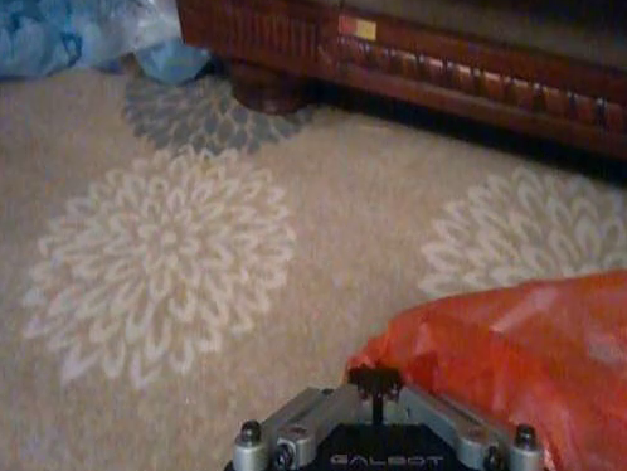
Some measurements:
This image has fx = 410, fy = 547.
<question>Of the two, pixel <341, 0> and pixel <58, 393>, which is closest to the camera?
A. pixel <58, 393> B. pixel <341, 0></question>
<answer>A</answer>
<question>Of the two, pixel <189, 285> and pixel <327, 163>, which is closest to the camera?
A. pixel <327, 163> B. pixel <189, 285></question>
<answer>B</answer>
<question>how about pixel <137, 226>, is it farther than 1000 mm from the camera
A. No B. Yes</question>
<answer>A</answer>
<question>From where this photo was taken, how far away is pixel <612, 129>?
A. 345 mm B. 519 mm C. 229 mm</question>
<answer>B</answer>
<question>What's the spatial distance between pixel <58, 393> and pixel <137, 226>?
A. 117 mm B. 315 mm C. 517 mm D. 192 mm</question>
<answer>D</answer>
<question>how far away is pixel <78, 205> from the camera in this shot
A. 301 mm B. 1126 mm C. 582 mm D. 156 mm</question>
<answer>C</answer>
